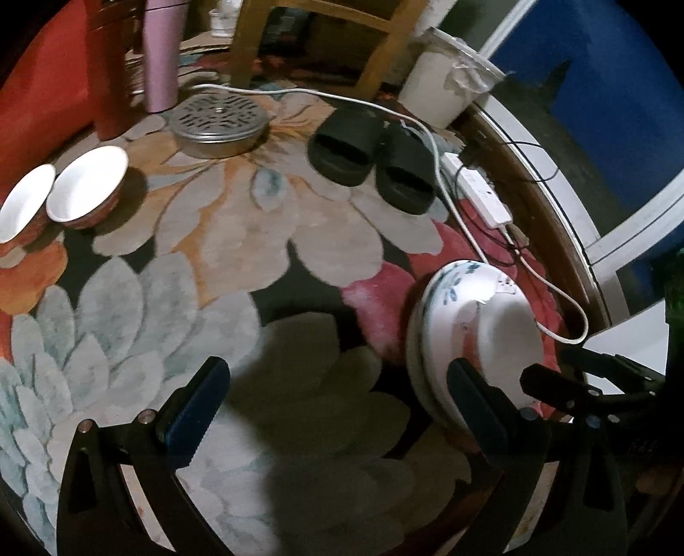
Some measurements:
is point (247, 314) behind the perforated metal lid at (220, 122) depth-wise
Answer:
no
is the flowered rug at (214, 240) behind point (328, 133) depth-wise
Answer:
no
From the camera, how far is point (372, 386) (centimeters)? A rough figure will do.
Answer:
about 23 centimeters
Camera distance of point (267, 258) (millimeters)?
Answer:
about 251 millimeters
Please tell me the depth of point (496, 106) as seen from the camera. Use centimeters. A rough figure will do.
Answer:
about 51 centimeters
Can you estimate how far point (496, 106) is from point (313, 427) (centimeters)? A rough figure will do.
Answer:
about 84 centimeters
